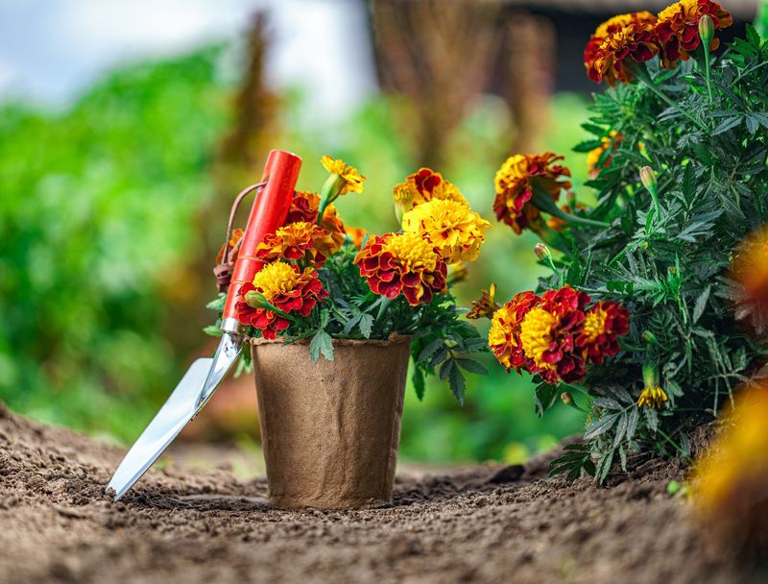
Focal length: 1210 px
From where the picture was taken, the garden trowel seen at <230, 326> is about 70 cm away.
The depth of pixel <337, 266> is 73 cm.
The camera is separated from pixel <276, 255> by 69 cm.
